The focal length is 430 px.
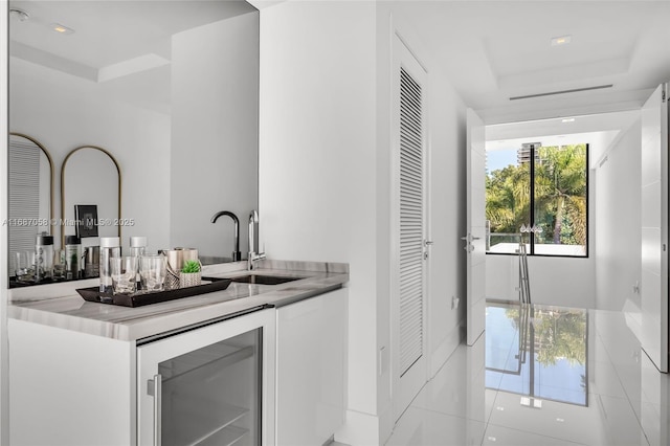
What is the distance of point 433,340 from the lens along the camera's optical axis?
3240 mm

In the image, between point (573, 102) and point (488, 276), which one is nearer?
point (573, 102)

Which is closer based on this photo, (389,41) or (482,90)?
(389,41)

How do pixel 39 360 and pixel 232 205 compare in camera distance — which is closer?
pixel 39 360

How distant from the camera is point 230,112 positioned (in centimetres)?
234

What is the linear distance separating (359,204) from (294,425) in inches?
41.3

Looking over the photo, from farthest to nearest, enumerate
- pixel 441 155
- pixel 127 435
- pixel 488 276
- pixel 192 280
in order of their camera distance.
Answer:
pixel 488 276
pixel 441 155
pixel 192 280
pixel 127 435

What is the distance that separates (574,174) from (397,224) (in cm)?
653

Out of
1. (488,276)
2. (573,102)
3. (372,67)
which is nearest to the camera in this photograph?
(372,67)

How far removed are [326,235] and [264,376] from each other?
0.86 metres

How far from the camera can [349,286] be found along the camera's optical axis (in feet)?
7.15

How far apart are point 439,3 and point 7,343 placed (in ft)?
8.62

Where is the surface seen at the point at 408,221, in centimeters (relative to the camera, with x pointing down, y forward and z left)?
(-1, 277, -48)

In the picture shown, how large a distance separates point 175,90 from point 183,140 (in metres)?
0.23

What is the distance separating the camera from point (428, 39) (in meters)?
2.98

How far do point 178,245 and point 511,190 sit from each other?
7.19 metres

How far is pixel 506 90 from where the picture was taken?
4.10m

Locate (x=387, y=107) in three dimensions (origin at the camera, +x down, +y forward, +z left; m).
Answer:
(-0.62, 2.29, -0.28)

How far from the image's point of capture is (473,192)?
13.2ft

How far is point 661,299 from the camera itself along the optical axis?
10.8 ft

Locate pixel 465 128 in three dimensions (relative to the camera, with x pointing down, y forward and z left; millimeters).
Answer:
(-985, 4438, -1355)

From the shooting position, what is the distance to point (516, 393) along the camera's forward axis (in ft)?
9.42

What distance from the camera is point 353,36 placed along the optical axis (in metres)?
2.18
